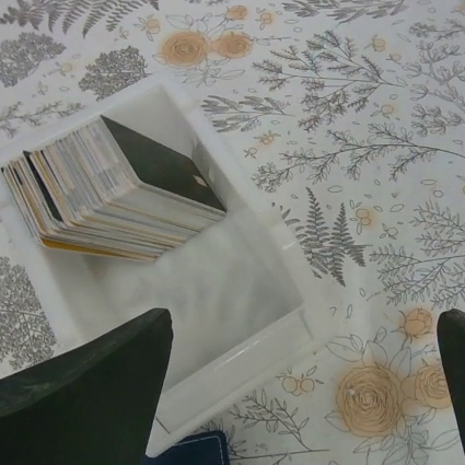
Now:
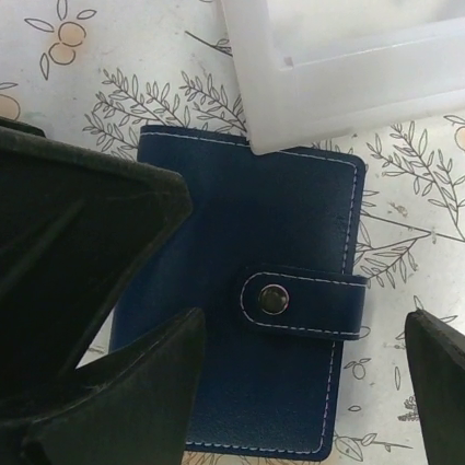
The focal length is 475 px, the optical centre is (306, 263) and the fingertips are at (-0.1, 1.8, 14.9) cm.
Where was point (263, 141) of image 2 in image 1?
[156, 447]
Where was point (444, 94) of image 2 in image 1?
[265, 371]
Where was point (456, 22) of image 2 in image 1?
[245, 343]
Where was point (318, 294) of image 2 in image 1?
out of view
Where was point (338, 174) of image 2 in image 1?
[209, 446]
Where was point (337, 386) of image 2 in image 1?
out of view
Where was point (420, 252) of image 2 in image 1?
out of view
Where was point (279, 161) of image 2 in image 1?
[170, 453]
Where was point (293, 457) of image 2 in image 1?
out of view
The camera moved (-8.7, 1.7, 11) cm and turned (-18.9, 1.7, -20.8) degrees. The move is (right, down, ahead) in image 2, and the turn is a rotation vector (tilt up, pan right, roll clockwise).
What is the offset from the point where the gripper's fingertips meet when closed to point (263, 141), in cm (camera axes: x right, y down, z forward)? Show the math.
Match in image 1: (156, 447)
Lens distortion: small
Corrected for the turn = (156, 447) rotated by (18.9, -1.7, 20.8) degrees = (122, 222)
Parallax in x = 122 - 263 = -141 px
Pixels from centre = 122 - 306 = -184 px
Depth = (focal length × move right - pixels from centre × move ahead) / parallax = (475 × (-8.7) - (-184) × 11) / (-141) = (-4132.5 - (-2024)) / (-141) = -2108.5 / (-141) = 15.0 cm
Right of the camera = (x - centre x) × depth / focal length = (263 - 306) × 15.0 / 475 = -1.4 cm
Down from the camera = (y - centre y) × depth / focal length = (141 - 263) × 15.0 / 475 = -3.9 cm
From the fingertips = (right, down, depth) - fingertips = (-1.4, -3.9, 15.0) - (-0.1, 1.8, 14.9) = (-1.3, -5.7, 0.1) cm
Would the fingertips close on that exact spot? no
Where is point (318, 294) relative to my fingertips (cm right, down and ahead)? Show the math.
Match in image 1: out of view, so can't triangulate
Estimated depth ≈ 15.1 cm
Right of the camera = (x - centre x) × depth / focal length = (318 - 306) × 15.1 / 475 = 0.4 cm
Down from the camera = (y - centre y) × depth / focal length = (294 - 263) × 15.1 / 475 = 1.0 cm
From the fingertips = (right, down, depth) - fingertips = (0.4, 1.0, 15.1) - (-0.1, 1.8, 14.9) = (0.5, -0.8, 0.2) cm
Would the fingertips close on that exact spot? maybe
